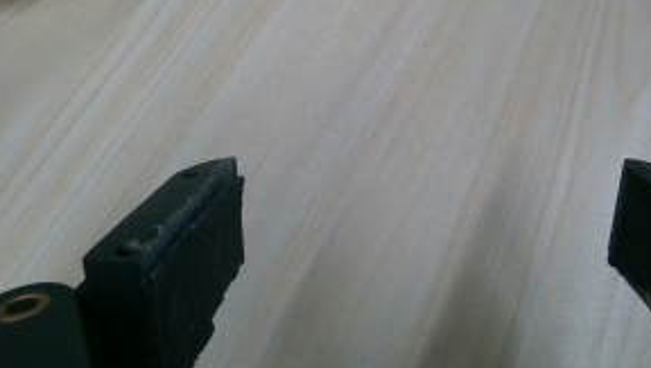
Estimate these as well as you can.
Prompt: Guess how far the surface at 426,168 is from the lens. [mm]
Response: 142 mm

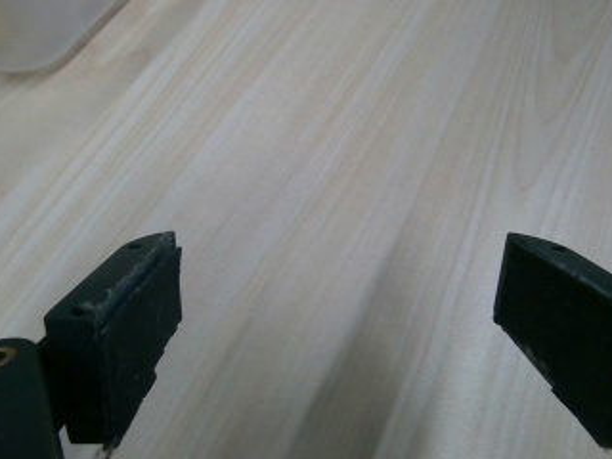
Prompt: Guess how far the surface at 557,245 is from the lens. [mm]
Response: 86 mm

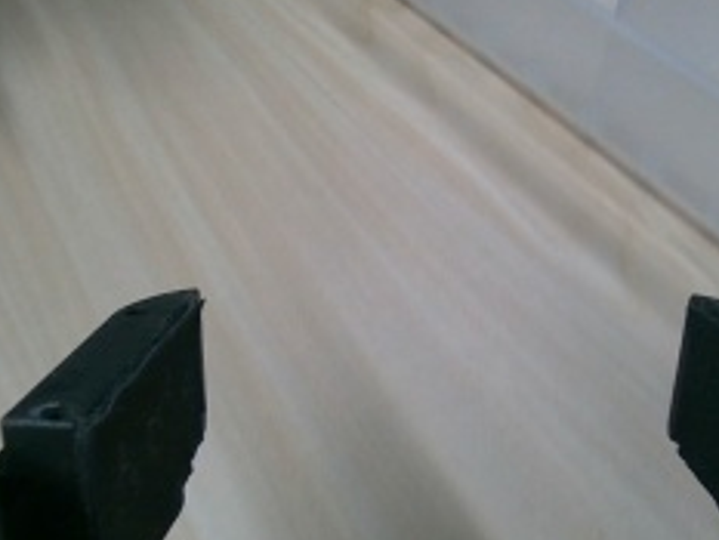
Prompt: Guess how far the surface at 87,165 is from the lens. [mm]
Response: 232 mm

